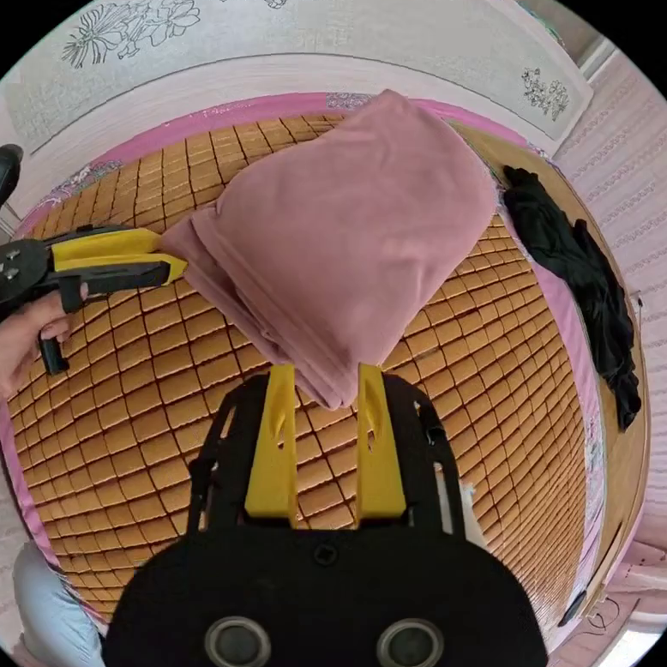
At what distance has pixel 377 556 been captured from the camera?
3.7 centimetres

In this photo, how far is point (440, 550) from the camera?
37 millimetres

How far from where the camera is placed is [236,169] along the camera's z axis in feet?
0.69

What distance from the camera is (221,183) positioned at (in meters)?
0.21

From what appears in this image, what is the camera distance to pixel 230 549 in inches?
1.46

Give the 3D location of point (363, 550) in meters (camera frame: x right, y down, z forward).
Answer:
(0.007, 0.047, 0.039)

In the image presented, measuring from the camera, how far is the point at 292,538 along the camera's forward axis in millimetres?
41

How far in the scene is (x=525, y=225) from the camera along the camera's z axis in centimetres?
27.3

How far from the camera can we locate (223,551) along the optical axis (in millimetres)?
36

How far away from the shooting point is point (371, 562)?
0.04 metres

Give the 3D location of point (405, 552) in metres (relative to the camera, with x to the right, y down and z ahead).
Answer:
(0.017, 0.048, 0.038)
